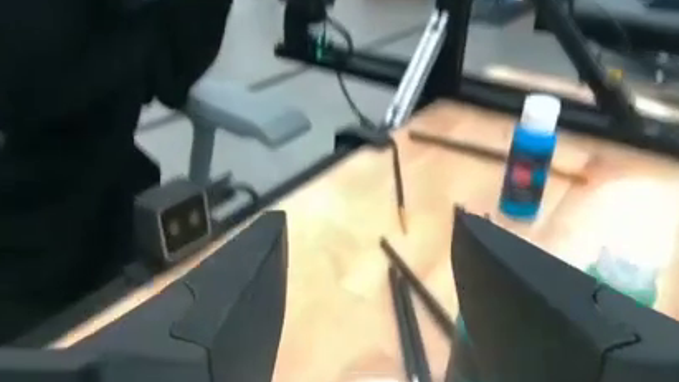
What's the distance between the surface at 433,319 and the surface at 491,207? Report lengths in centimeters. 15.6 cm
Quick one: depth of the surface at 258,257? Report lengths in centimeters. Maybe 8.3 cm.
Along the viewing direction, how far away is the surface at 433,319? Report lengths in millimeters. It's about 347 mm away.
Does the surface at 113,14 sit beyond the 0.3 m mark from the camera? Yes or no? yes
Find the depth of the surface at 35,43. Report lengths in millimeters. The camera is 493 mm from the surface at 35,43.
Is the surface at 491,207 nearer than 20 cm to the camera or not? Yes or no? no
